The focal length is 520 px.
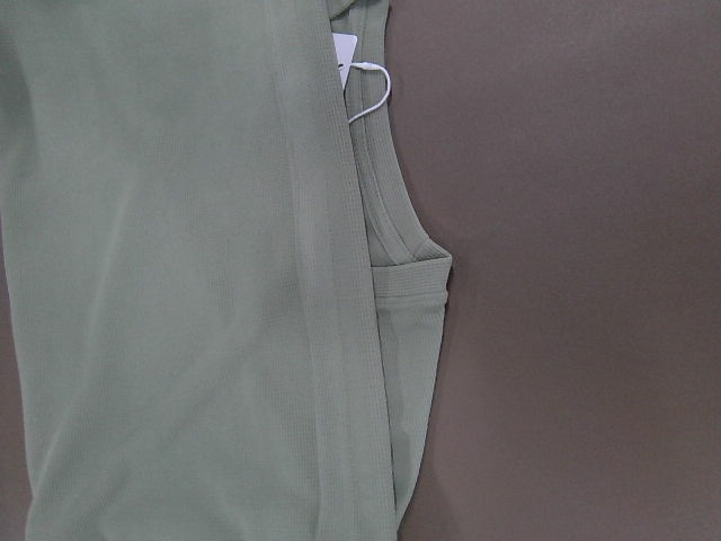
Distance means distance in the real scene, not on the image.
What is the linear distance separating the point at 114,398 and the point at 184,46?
0.255 meters

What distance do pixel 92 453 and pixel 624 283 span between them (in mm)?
372

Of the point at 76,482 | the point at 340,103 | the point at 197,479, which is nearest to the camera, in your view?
the point at 340,103

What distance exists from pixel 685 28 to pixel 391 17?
154mm

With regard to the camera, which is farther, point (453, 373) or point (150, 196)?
point (150, 196)

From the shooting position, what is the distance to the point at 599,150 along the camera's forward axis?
0.267m

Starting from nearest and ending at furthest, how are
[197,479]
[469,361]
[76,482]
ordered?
[469,361] < [197,479] < [76,482]

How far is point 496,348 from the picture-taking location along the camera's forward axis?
0.282 metres

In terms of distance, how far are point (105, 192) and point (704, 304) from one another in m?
0.386

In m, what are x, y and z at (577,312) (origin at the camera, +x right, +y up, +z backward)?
(0.111, -0.023, -0.268)

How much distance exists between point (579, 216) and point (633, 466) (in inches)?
4.99

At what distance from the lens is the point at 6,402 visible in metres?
0.422

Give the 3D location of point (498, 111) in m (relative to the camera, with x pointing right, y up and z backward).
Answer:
(0.074, 0.086, -0.284)

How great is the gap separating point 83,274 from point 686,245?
39.4cm

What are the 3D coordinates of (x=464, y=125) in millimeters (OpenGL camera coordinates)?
(57, 80, -290)

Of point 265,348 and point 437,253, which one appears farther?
point 265,348

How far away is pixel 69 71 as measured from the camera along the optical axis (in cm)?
40.2

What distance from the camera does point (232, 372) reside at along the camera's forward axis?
34.2 cm

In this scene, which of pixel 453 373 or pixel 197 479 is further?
pixel 197 479

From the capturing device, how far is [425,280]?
0.967 ft

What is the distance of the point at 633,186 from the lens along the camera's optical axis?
0.261 metres

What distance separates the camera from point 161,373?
0.363 m

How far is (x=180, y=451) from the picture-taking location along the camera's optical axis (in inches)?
13.91
